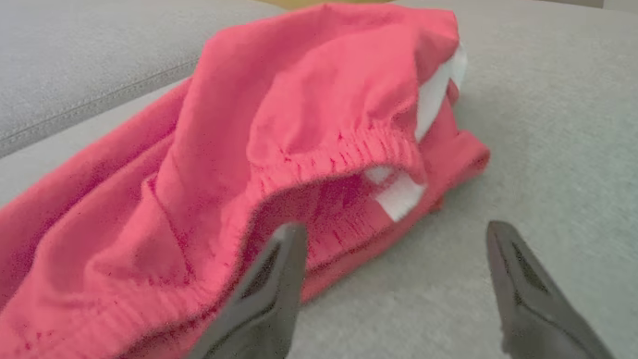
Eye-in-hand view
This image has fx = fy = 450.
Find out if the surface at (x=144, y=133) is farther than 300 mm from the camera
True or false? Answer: false
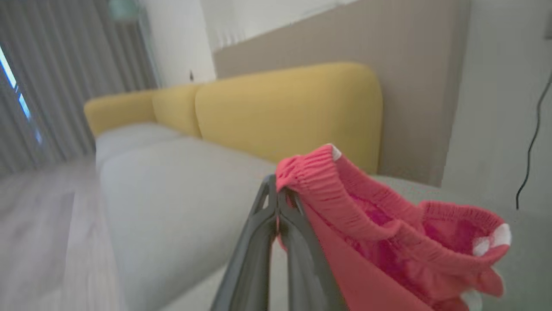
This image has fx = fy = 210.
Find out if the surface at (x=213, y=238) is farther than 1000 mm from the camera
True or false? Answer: false
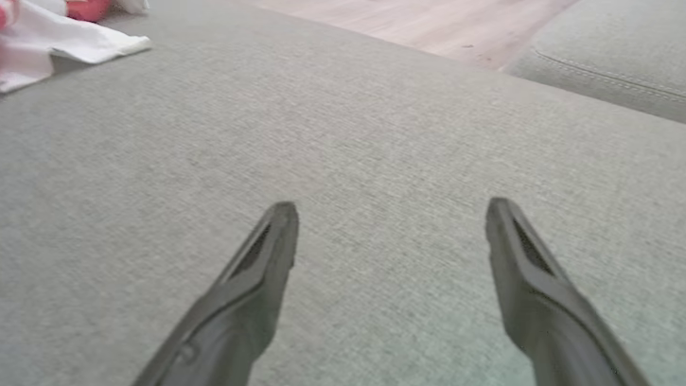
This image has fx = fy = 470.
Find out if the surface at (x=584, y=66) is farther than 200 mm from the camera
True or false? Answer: true
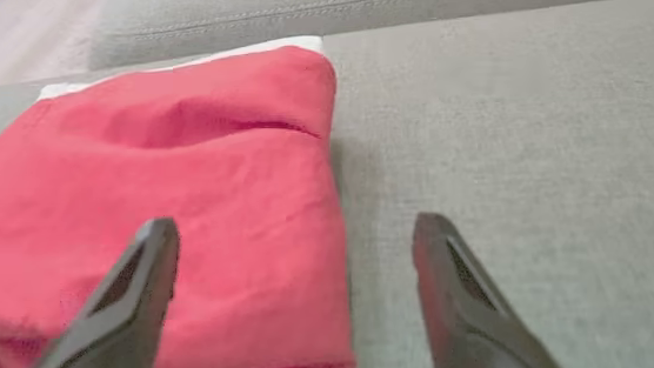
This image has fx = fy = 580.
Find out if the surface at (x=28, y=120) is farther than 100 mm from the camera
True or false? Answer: true
